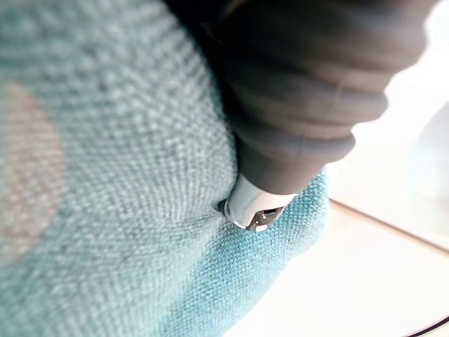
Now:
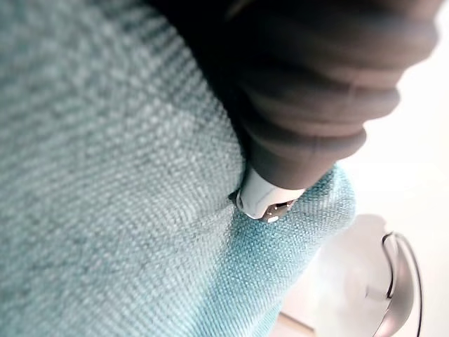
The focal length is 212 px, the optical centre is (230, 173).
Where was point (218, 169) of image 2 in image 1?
moved
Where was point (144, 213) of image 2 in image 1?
moved
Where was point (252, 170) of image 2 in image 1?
moved
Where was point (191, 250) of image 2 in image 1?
moved
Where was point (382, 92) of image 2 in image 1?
moved
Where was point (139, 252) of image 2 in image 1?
moved
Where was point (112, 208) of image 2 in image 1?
moved
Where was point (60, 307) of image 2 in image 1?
moved
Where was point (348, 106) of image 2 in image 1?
moved
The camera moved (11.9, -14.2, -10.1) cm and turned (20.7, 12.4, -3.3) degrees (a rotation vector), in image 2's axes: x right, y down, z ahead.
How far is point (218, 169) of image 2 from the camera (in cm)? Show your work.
In image 1: it moved, so can't triangulate
Estimated depth: about 7.5 cm
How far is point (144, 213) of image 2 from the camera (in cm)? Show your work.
In image 1: it moved, so can't triangulate
Estimated depth: about 6.7 cm
